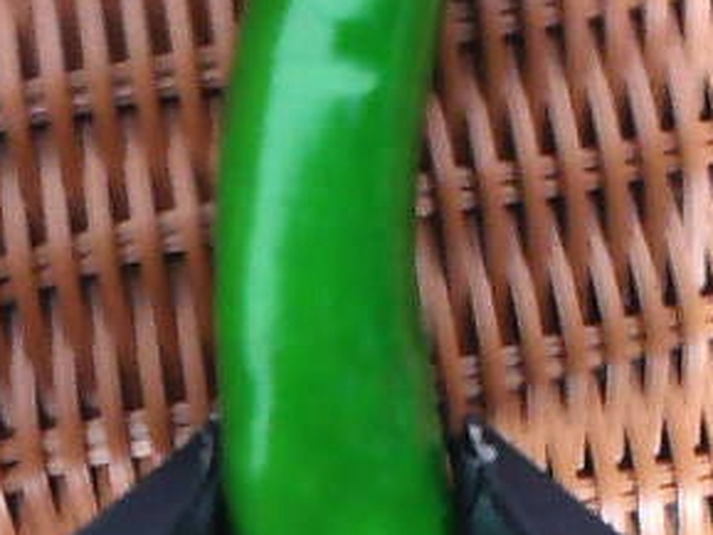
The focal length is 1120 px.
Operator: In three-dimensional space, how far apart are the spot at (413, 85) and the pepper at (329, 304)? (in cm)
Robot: 2.4 cm
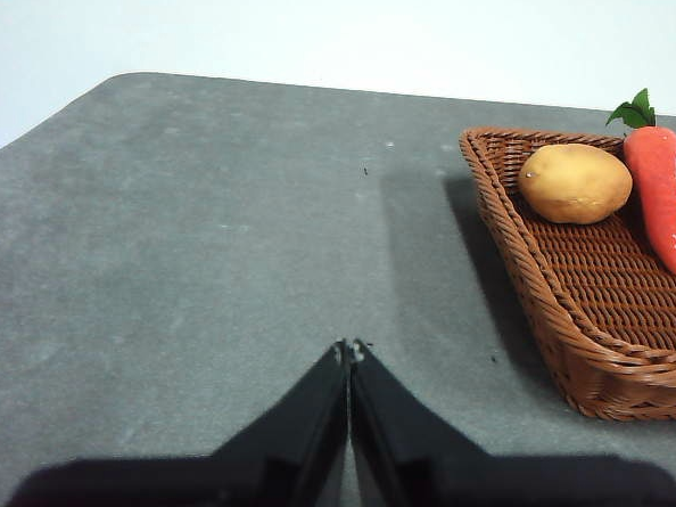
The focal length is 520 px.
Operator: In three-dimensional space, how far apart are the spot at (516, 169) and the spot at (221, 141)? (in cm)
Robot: 28.9 cm
